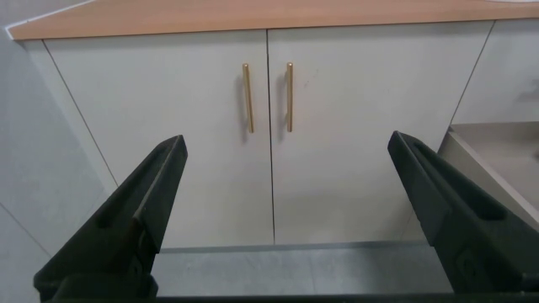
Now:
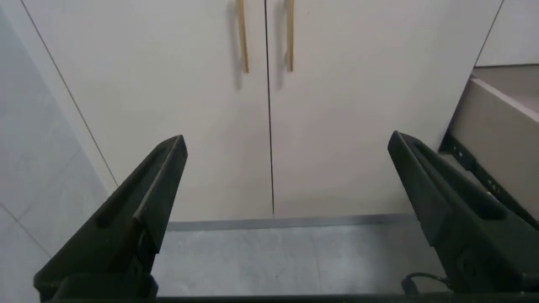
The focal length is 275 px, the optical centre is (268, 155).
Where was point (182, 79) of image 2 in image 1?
[195, 135]
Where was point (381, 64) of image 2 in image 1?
[369, 123]
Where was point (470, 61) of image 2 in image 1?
[446, 120]
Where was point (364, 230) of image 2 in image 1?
[357, 253]
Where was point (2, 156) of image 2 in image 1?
[44, 208]
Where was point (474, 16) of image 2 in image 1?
[448, 87]
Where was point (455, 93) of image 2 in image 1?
[434, 144]
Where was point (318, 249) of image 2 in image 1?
[315, 271]
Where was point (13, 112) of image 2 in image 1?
[51, 169]
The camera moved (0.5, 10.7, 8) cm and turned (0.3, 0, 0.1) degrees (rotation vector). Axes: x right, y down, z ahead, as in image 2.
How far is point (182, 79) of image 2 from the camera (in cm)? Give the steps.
Same point in image 1: (195, 135)
Lens distortion: small
With the camera's turn undone = (195, 135) rotated by (-0.3, 0, -0.1) degrees = (195, 137)
Shift in y = 137 - 79 = 58 px
Pixels from centre = 137 - 155 = -18 px
Depth = (focal length × move down - pixels from centre × move ahead) / shift = (275 × 10.7 - (-18) × 8) / 58 = (2942.5 - (-144)) / 58 = 3086.5 / 58 = 53.2 cm
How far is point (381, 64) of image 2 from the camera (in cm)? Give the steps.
Same point in image 1: (369, 123)
Lens distortion: small
With the camera's turn undone = (369, 123) rotated by (-0.3, 0, -0.1) degrees = (369, 124)
Shift in y = 124 - 64 = 60 px
Pixels from centre = 124 - 155 = -31 px
Depth = (focal length × move down - pixels from centre × move ahead) / shift = (275 × 10.7 - (-31) × 8) / 60 = (2942.5 - (-248)) / 60 = 3190.5 / 60 = 53.2 cm
